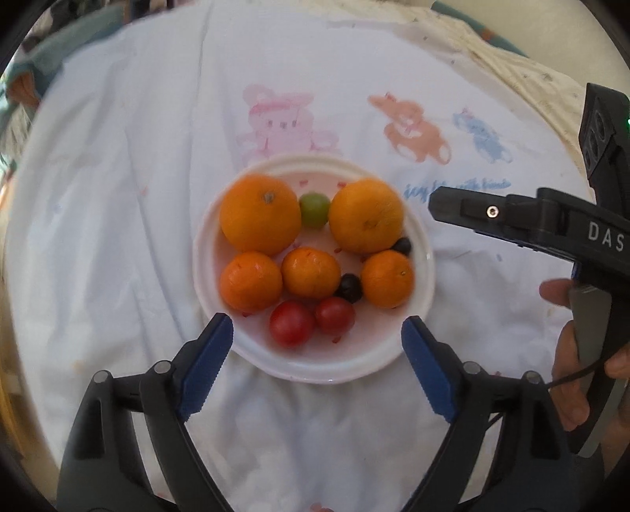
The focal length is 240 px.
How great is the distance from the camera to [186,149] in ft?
0.68

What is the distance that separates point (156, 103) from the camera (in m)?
0.22

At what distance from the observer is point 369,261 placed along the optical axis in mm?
181

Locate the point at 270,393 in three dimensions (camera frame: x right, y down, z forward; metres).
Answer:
(-0.033, 0.102, 0.152)

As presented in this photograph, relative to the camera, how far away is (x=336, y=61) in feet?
1.03

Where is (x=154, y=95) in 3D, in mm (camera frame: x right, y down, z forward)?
(-219, -213, 222)

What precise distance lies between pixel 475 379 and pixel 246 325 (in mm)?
146

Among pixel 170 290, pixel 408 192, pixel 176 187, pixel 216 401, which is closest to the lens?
pixel 216 401

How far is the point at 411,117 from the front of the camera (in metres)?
0.29

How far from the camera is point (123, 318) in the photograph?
0.14 metres

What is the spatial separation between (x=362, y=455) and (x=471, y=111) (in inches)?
21.28

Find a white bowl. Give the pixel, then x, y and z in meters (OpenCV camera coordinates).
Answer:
(423, 271), at (0.093, 0.016, 0.196)

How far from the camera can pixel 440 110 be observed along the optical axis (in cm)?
31.0

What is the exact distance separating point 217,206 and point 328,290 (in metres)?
0.11

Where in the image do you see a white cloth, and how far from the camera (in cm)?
(117,196), 17.3 cm

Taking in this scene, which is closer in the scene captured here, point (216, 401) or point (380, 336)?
point (216, 401)

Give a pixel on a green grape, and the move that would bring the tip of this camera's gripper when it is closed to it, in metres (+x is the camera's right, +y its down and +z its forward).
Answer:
(314, 208), offset (-0.002, -0.071, 0.065)

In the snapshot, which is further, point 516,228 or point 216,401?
point 216,401

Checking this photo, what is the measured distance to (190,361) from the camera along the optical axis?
74mm

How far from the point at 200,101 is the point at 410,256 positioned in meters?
0.30
